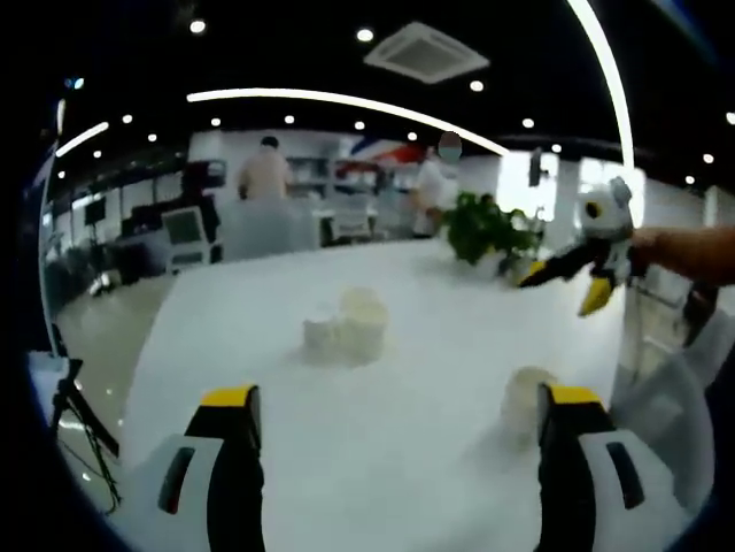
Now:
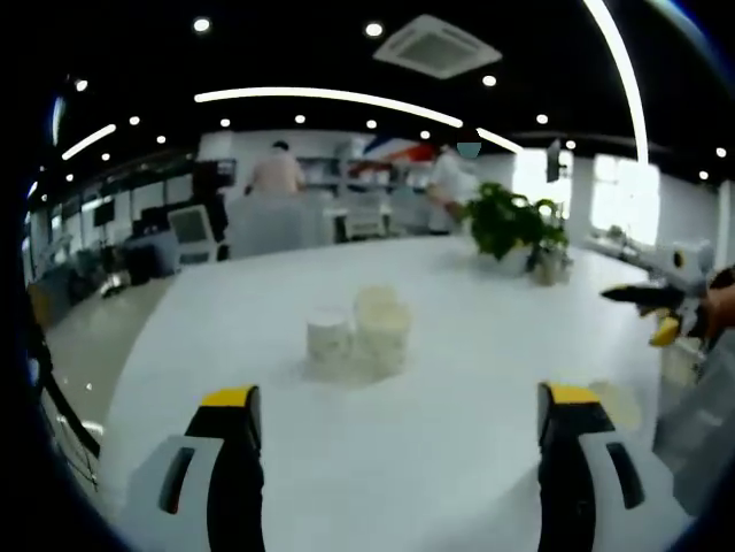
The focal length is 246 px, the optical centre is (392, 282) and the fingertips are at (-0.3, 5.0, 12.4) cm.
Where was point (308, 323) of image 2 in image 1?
[304, 321]
